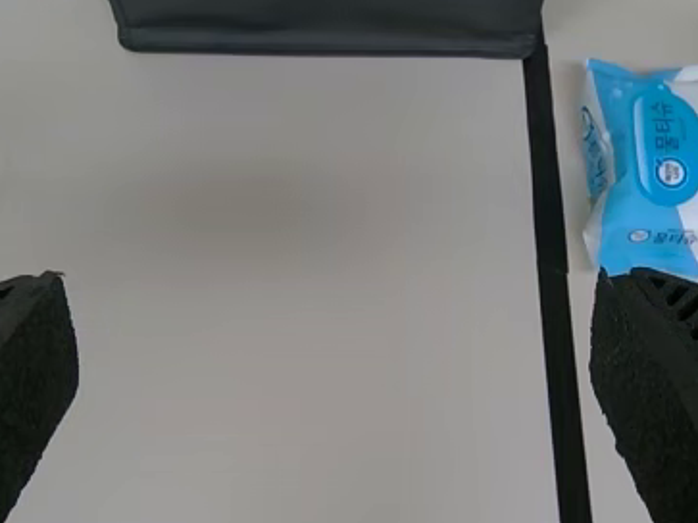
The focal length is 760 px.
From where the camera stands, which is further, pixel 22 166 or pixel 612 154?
pixel 22 166

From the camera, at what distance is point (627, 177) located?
17.02 inches

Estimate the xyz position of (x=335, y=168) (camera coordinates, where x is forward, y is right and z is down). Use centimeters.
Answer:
(50.0, -0.8, -6.2)

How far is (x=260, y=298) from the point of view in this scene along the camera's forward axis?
465 millimetres

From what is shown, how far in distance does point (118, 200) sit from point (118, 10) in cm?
13.5

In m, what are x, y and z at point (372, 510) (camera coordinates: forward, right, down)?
(0.413, 0.013, 0.135)

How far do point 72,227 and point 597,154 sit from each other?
33.8 centimetres

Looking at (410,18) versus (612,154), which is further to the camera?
(410,18)

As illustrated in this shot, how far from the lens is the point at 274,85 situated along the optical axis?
528 millimetres

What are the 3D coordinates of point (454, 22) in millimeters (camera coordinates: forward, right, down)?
(516, 73, -166)

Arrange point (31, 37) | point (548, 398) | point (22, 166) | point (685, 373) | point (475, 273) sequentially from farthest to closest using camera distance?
point (31, 37), point (22, 166), point (475, 273), point (548, 398), point (685, 373)

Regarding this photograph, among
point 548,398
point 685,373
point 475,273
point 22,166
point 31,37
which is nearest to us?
point 685,373

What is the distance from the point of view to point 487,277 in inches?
18.36

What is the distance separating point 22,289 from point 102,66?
47.3 centimetres

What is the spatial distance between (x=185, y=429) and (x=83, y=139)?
0.698 ft

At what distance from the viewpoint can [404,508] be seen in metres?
0.413

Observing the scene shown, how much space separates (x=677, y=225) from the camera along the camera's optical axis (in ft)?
1.403

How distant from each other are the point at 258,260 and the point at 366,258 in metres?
0.067

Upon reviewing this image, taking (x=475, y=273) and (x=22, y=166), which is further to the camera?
(x=22, y=166)

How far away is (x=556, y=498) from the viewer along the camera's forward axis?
41.3cm

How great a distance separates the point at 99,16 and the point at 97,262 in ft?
0.652

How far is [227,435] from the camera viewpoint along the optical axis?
432 mm

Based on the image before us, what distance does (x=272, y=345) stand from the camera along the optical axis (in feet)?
1.486
